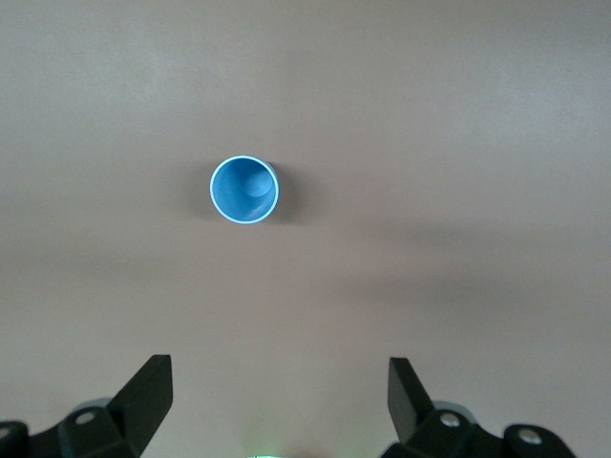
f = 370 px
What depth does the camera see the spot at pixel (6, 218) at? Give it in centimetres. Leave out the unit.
53.3
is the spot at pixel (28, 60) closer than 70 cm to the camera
Yes.
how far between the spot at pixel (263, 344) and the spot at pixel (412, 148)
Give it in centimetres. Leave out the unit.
37.7
